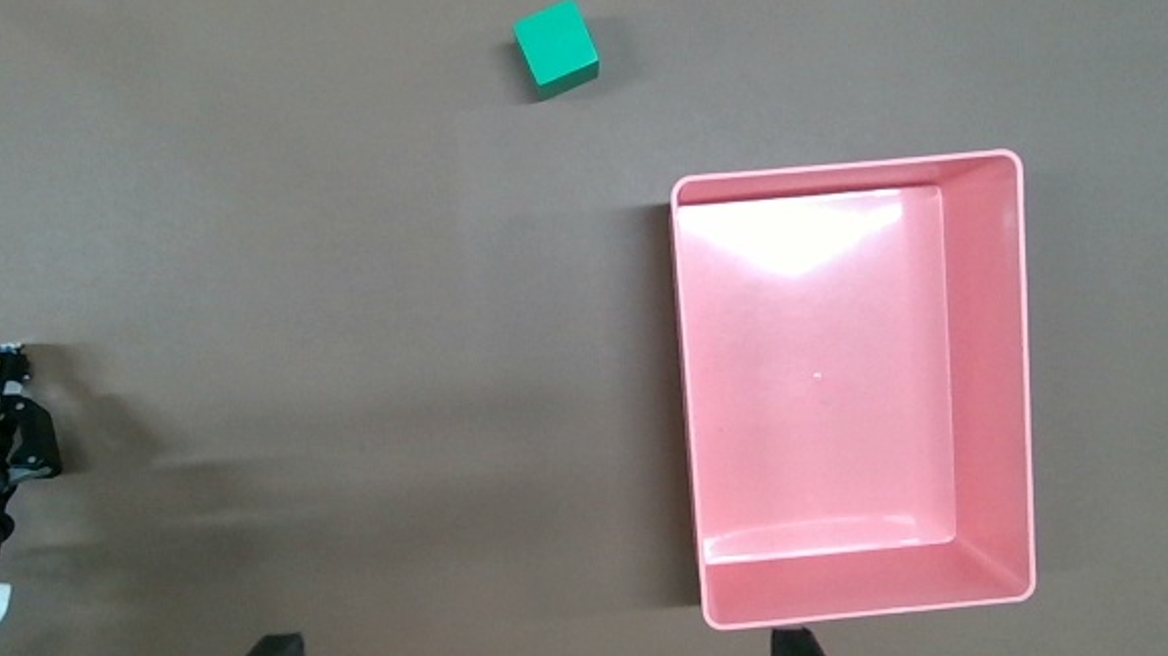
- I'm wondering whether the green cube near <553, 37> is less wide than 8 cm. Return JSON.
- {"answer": true}
